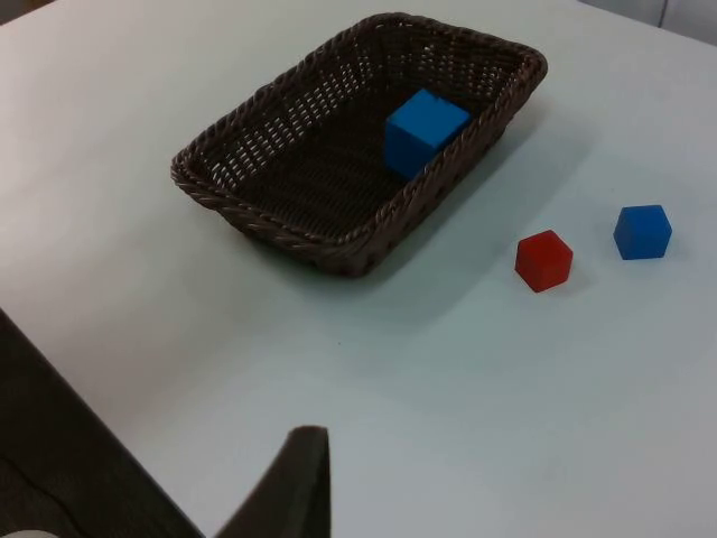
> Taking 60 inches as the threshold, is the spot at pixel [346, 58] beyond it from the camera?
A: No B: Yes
A
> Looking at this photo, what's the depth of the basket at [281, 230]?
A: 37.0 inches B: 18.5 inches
B
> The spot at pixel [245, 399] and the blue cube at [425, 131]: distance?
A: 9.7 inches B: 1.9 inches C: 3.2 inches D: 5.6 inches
A
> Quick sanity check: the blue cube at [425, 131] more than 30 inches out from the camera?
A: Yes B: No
B
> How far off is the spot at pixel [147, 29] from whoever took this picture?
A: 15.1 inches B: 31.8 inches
B
